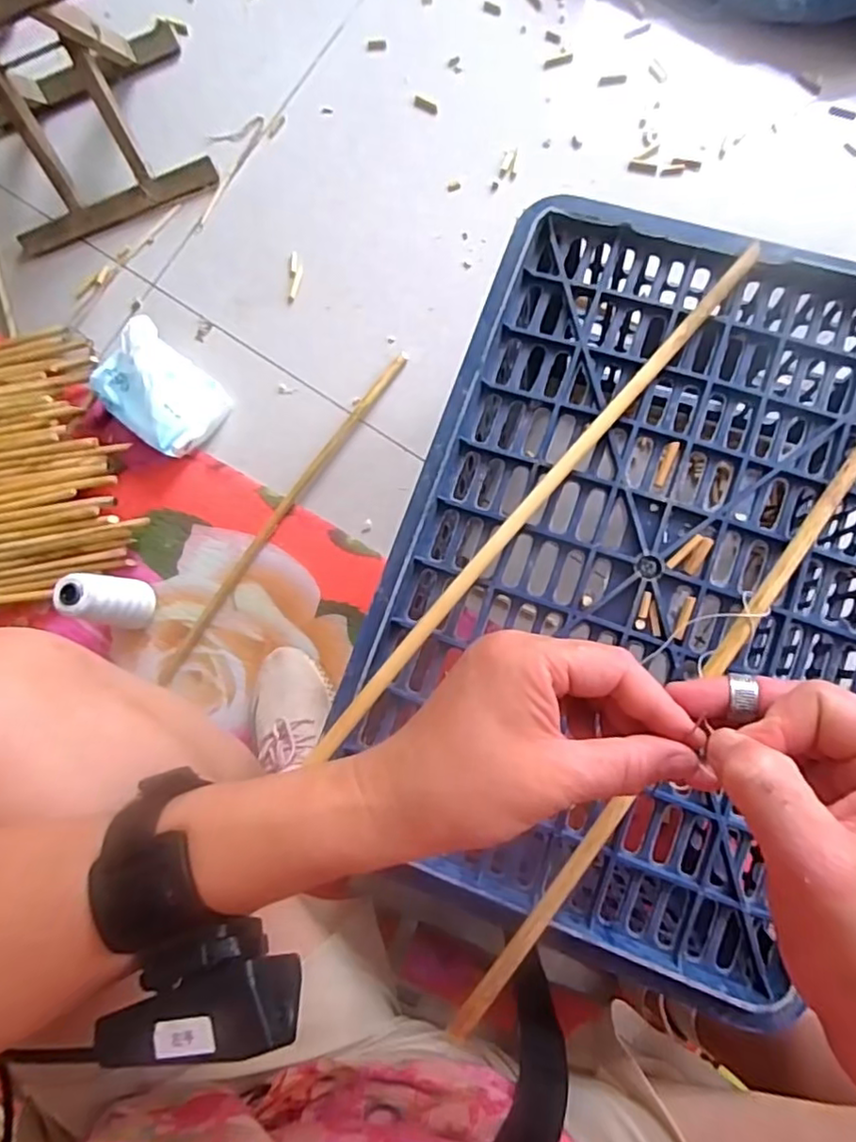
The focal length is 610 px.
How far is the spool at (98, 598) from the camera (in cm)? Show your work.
Edge pixels: (52, 594), (156, 608)
Real span ≈ 11.5 cm
Span in the image = √((156 − 52)² + (608 − 594)²) = 105 px
Depth = focal length × real span ÷ span in the image = 610 × 11.5 ÷ 105 = 66.8 cm
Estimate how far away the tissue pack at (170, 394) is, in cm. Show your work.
Edge pixels: (112, 349), (209, 440)
Real span ≈ 15.8 cm
Span in the image = √((209 − 112)² + (440 − 349)²) = 133 px
Depth = focal length × real span ÷ span in the image = 610 × 15.8 ÷ 133 = 72.5 cm
